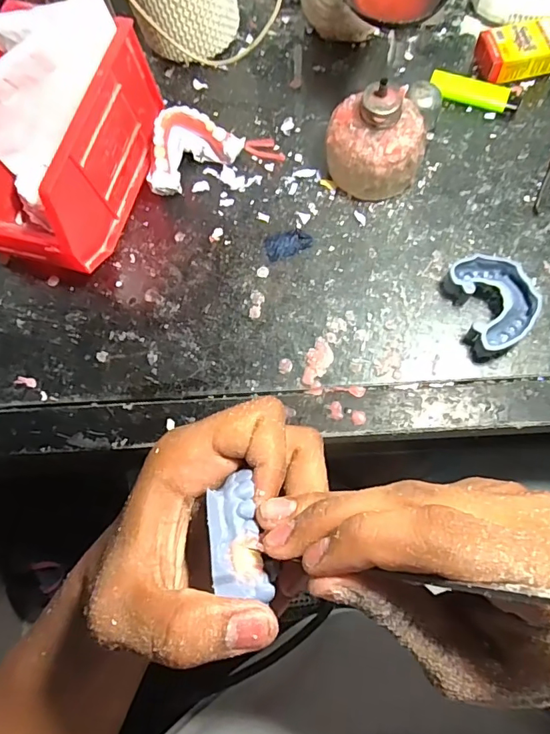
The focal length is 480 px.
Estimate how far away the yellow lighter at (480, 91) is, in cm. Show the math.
Edges: (429, 81), (518, 104)
Actual span ~ 8.0 cm
Apparent span = sqrt((518 - 429)**2 + (104 - 81)**2) = 92 px
Distance = focal length * actual span / apparent span = 480 * 8.0 / 92 = 41.7 cm
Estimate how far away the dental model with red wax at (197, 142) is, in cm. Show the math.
Edges: (152, 142), (245, 142)
Actual span ~ 7.7 cm
Apparent span = 245 - 152 = 93 px
Distance = focal length * actual span / apparent span = 480 * 7.7 / 93 = 39.7 cm
